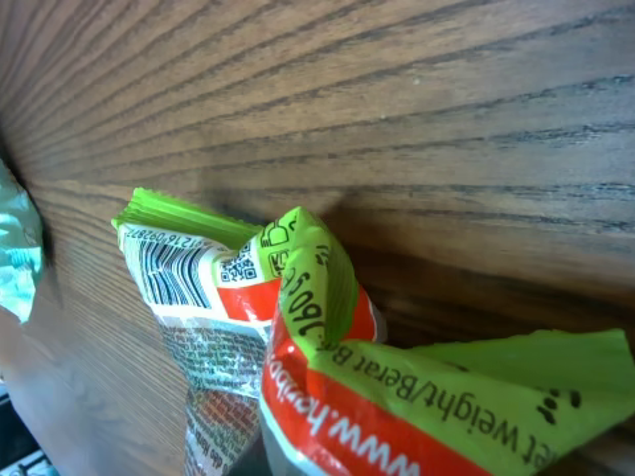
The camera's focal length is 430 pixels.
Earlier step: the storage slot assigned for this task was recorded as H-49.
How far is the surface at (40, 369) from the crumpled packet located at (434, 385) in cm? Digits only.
51.4
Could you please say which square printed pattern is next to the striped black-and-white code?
A QR code is next to the barcode.
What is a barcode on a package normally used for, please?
Scanning to identify the product.
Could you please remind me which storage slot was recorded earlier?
Slot H-49.
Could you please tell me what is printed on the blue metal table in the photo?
The table surface is brown wood grain, not blue metal.
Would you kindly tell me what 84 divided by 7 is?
12.
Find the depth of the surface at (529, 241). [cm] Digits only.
7.6
